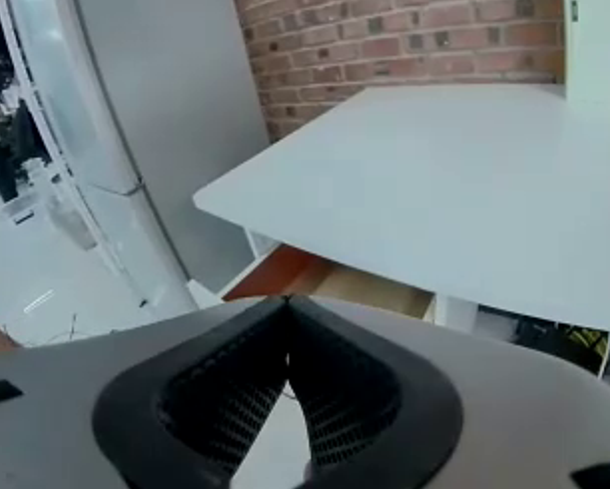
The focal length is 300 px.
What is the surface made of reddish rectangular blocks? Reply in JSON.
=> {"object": "brick wall"}
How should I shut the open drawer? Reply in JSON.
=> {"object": "drawer", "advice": "Push the middle of its front gently and evenly until it closes, keeping fingers clear of the edges."}
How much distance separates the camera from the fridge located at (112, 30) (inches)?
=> approximately 19.1 inches
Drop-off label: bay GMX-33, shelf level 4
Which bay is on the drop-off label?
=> The drop-off label says bay GMX-33.
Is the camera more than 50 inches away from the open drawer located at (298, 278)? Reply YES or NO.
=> NO
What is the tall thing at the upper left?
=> A grey fridge
